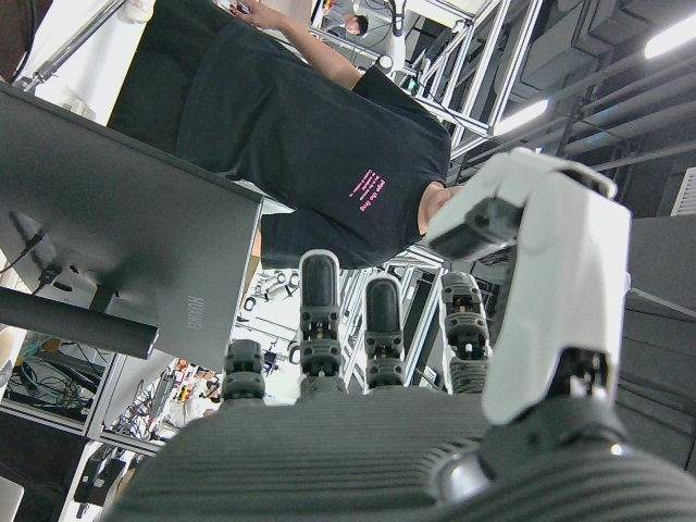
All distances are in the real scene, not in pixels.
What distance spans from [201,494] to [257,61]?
51.10 inches

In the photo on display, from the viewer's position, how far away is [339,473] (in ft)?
0.348

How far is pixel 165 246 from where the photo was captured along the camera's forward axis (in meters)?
0.531

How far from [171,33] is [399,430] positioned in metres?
1.311

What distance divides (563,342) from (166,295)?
1.937ft

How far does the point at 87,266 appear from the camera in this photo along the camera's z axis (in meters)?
0.621

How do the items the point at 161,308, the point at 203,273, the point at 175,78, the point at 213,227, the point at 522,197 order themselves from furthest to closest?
the point at 175,78 > the point at 161,308 > the point at 203,273 > the point at 213,227 > the point at 522,197

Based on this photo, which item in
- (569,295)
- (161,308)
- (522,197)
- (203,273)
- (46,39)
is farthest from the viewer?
(46,39)

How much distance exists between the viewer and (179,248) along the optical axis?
0.528 meters

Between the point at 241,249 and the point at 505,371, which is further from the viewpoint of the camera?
the point at 241,249

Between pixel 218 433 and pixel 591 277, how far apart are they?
0.301ft

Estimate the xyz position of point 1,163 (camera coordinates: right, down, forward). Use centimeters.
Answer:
(-33.8, -9.8, 48.7)

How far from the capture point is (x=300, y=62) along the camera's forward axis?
1.323 meters

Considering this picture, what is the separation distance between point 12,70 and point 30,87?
3.79 inches

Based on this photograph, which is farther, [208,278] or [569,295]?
[208,278]

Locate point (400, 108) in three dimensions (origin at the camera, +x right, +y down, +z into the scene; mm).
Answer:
(149, -456, 1470)

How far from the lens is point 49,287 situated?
0.712m

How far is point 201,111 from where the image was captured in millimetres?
1218

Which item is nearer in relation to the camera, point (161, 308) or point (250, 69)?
point (161, 308)

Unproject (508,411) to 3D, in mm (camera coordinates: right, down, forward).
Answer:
(34, 31, 107)

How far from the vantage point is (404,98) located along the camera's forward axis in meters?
1.476

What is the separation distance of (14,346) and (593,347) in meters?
1.165

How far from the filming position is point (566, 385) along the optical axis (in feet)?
0.348
